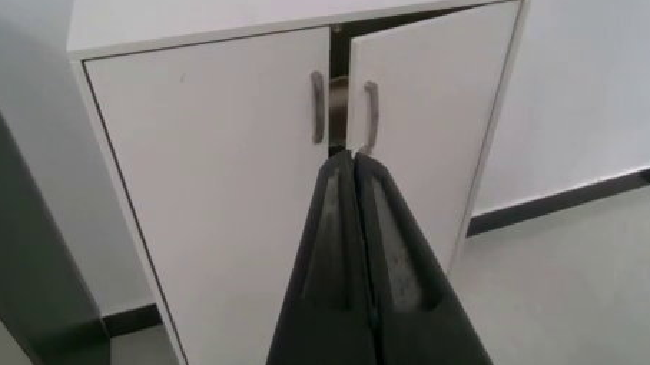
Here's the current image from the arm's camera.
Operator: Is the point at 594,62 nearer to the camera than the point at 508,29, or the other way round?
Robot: The point at 508,29
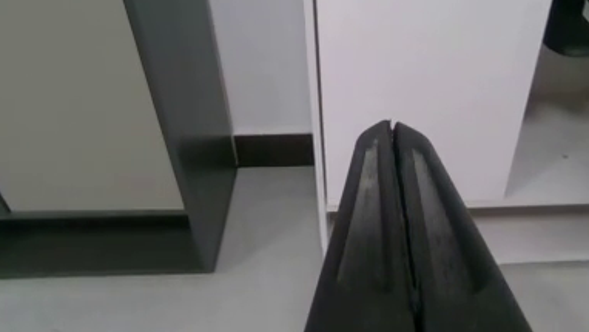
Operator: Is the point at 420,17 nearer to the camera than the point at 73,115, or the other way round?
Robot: The point at 420,17
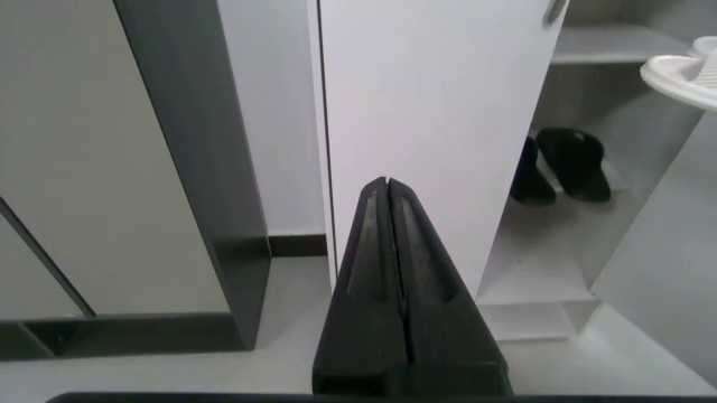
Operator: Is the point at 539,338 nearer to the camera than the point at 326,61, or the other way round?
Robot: The point at 326,61
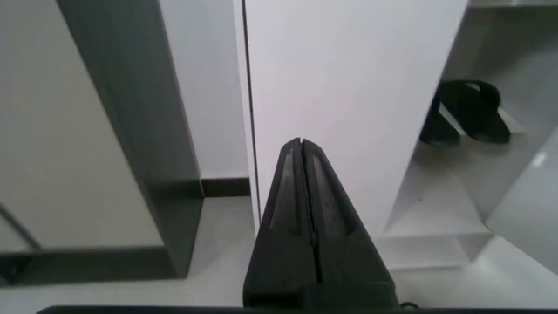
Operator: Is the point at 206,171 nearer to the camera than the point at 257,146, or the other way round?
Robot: The point at 257,146
